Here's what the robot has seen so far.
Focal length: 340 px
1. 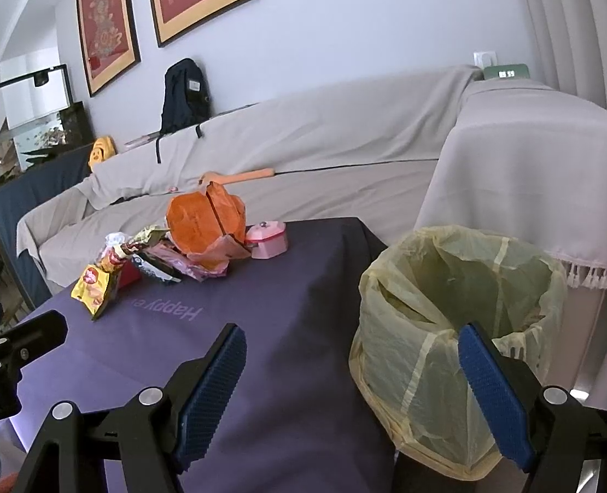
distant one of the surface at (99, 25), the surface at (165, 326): The surface at (99, 25).
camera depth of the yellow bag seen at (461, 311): 0.40 metres.
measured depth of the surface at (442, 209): 0.43 metres.
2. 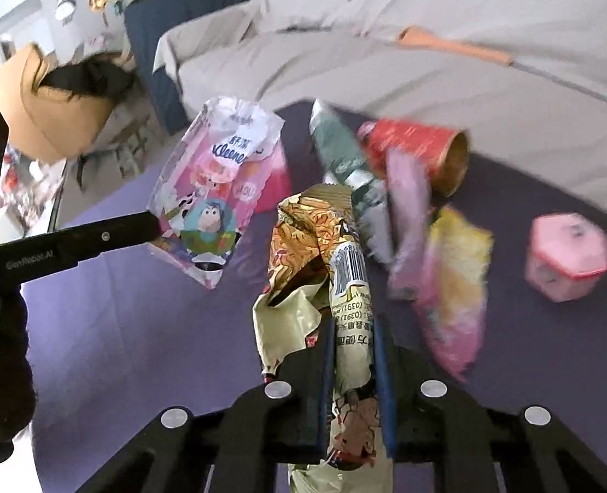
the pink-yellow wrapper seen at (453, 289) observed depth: 0.21 metres.
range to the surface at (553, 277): 0.19 metres.
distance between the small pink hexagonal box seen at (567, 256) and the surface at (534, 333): 0.06 metres.
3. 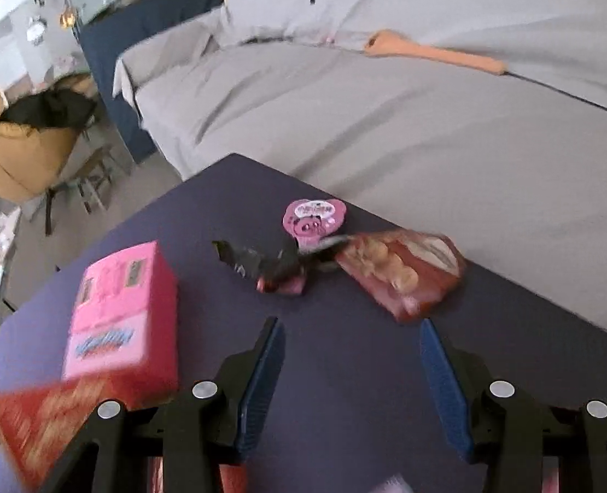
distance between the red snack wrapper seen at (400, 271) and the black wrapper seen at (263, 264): 0.09 metres.
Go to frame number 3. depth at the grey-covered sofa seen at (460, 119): 0.42 metres.
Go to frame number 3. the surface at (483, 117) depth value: 0.41 metres.
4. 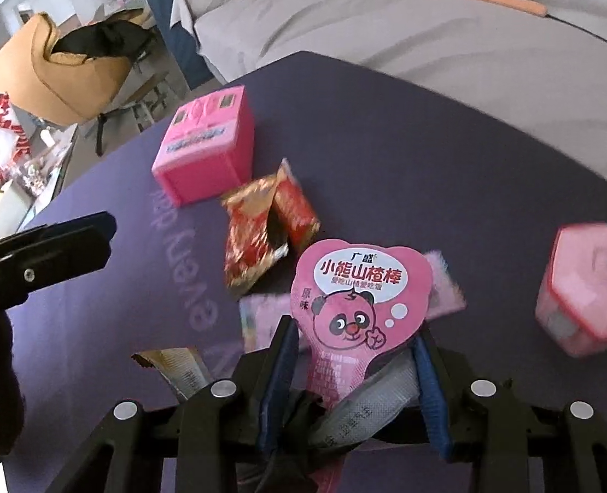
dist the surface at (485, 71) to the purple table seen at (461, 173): 0.26 metres.
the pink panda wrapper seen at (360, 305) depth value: 0.11 metres.
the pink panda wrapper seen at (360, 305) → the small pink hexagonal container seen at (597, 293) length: 0.11 metres.
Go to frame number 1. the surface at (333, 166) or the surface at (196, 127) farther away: The surface at (196, 127).
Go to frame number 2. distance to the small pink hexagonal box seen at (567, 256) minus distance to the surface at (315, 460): 0.11 metres.
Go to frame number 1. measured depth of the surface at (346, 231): 0.52 metres.
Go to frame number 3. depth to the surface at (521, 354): 0.16 metres.
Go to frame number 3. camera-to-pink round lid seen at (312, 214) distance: 0.28 metres.
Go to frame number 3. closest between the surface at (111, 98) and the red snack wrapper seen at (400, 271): The red snack wrapper seen at (400, 271).
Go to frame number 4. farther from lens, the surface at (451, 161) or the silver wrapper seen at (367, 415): The surface at (451, 161).
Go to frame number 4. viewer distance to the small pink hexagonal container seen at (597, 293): 0.11 metres.
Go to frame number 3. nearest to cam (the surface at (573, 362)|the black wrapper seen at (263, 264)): The surface at (573, 362).
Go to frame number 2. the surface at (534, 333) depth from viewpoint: 0.18 metres.
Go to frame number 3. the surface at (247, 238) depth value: 0.30 metres.
